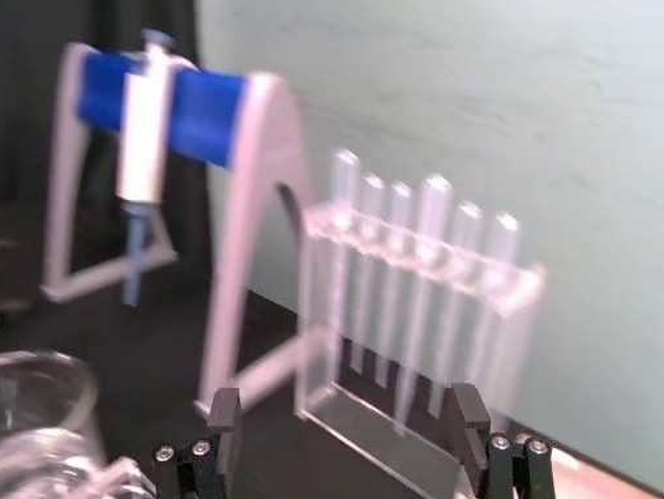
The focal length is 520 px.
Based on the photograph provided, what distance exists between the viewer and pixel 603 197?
24.18 inches

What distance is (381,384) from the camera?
1.590 feet

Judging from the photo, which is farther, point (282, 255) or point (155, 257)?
point (282, 255)

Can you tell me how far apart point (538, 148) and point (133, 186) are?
477mm

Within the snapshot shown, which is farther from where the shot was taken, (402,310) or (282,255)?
(282,255)

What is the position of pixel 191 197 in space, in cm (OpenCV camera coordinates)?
(-26.7, -9.8, 95.9)

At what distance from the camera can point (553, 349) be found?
722mm

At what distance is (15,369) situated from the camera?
308 mm

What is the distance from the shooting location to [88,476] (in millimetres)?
294

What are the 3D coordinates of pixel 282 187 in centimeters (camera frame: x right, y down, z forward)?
(-4.0, -4.9, 40.7)

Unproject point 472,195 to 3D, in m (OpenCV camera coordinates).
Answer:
(0.192, -0.074, 0.712)

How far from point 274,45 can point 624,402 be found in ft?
2.397

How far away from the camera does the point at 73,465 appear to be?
0.286m

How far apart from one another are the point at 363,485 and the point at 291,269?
0.629m

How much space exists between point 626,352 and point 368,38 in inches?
21.18

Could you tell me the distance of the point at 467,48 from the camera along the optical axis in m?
0.650

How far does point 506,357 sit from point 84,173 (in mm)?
805

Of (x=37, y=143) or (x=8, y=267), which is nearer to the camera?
(x=8, y=267)

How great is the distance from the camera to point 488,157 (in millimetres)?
679

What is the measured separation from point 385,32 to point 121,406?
574 mm

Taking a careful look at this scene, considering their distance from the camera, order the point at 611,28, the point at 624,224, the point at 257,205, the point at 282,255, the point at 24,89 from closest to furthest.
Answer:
1. the point at 257,205
2. the point at 611,28
3. the point at 624,224
4. the point at 24,89
5. the point at 282,255

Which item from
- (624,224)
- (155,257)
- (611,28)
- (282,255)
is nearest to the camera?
(611,28)

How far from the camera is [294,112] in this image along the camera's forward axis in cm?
38.4
